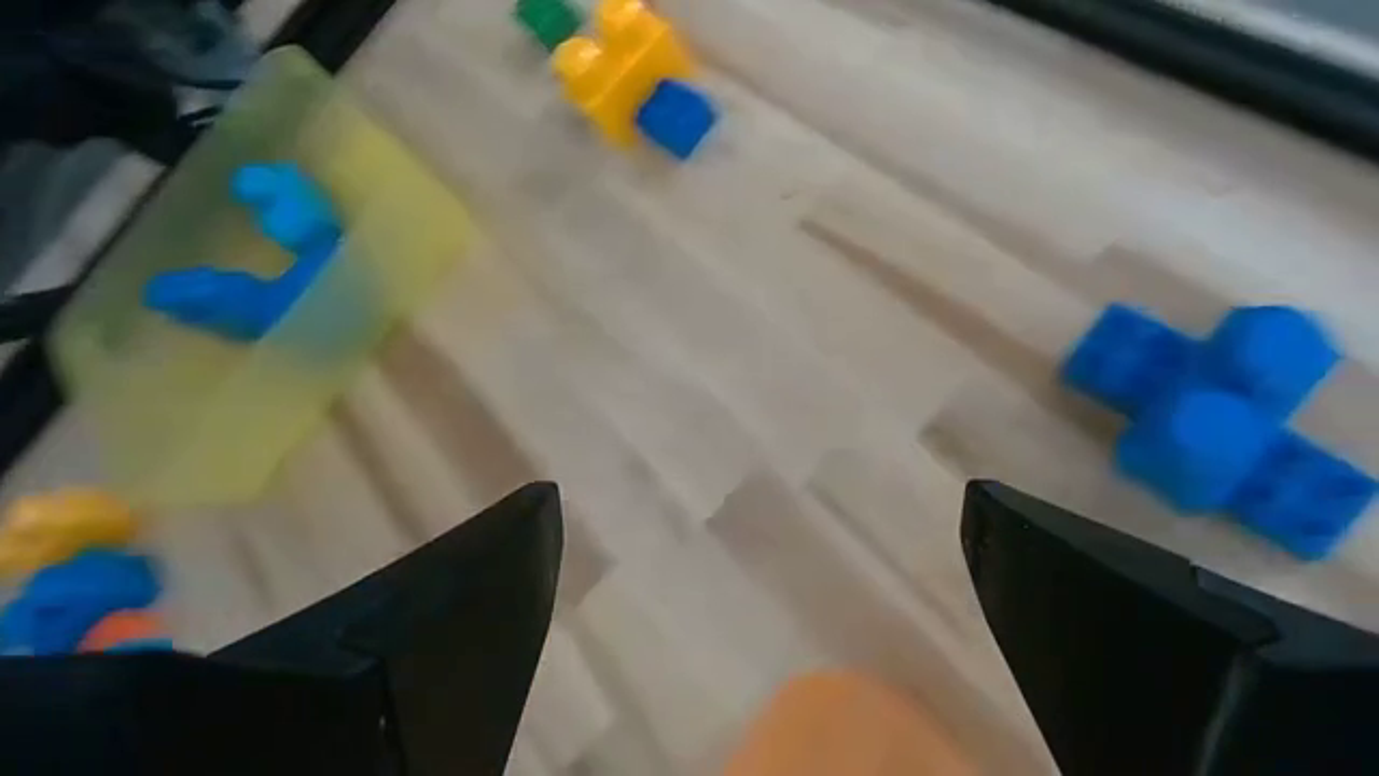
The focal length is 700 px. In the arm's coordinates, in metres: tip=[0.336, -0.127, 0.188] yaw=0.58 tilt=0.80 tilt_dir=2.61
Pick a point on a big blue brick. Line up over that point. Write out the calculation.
Big blue brick: at (1127, 363)
Going straight down, the gripper lands at: (936, 586)
Gap right in the picture: about 0.078 m
Gap up in the picture: about 0.075 m
Picture right, in the arm's axes = (cos(yaw), sin(yaw)) = (cos(0.58), sin(0.58)) = (0.836, 0.548)
Picture up, in the arm's axes = (-sin(yaw), cos(yaw)) = (-0.548, 0.836)
Move = gap right * picture right + gap up * picture up = 0.078 * (0.836, 0.548) + 0.075 * (-0.548, 0.836) = (0.024, 0.105) m
Goal = tip + move = (0.336, -0.127) + (0.024, 0.105) = (0.360, -0.022) m
Distance to move = sqrt(0.024^2 + 0.105^2) = 0.108 m
Lined up to begin with (within 0.02 m)? 0.108 >= 0.02, so no
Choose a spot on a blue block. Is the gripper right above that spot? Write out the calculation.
Blue block: at (677, 115)
Going straight down, the gripper lands at: (936, 586)
Gap right in the picture: about -0.102 m
Gap up in the picture: about 0.241 m
Picture right, in the arm's axes = (cos(yaw), sin(yaw)) = (cos(0.58), sin(0.58)) = (0.836, 0.548)
Picture up, in the arm's axes = (-sin(yaw), cos(yaw)) = (-0.548, 0.836)
Move = gap right * picture right + gap up * picture up = -0.102 * (0.836, 0.548) + 0.241 * (-0.548, 0.836) = (-0.217, 0.146) m
Goal = tip + move = (0.336, -0.127) + (-0.217, 0.146) = (0.119, 0.019) m
Distance to move = sqrt((-0.217)^2 + 0.146^2) = 0.262 m
Lined up (within 0.02 m)? 0.262 >= 0.02, so no
